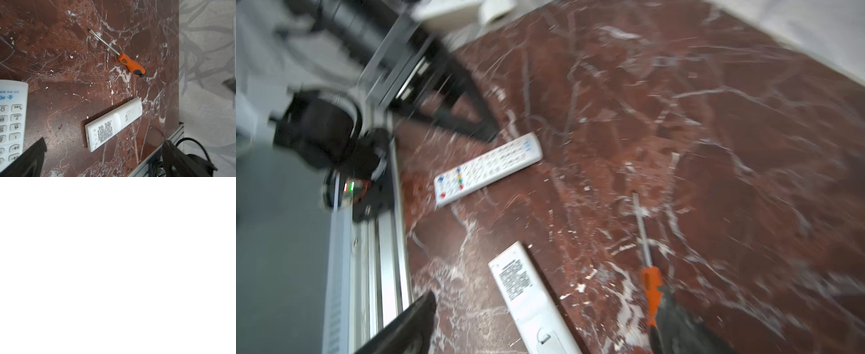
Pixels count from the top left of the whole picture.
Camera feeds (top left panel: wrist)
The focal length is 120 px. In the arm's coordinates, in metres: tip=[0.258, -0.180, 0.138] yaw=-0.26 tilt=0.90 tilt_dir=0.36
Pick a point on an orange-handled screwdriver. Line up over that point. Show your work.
Orange-handled screwdriver: at (131, 63)
Where the gripper would land: (39, 114)
Error right in the picture: about 0.204 m
Error up in the picture: about 0.085 m
Picture right, in the arm's axes = (cos(yaw), sin(yaw)) = (cos(-0.26), sin(-0.26)) = (0.966, -0.257)
Picture up, in the arm's axes = (-sin(yaw), cos(yaw)) = (0.257, 0.966)
Move = error right * picture right + error up * picture up = 0.204 * (0.966, -0.257) + 0.085 * (0.257, 0.966) = (0.219, 0.030) m
New position = tip + move = (0.258, -0.180) + (0.219, 0.030) = (0.477, -0.150) m
Length of the move = sqrt(0.219^2 + 0.030^2) = 0.221 m
Lined up before moving (within 0.02 m)? 0.221 >= 0.02, so no
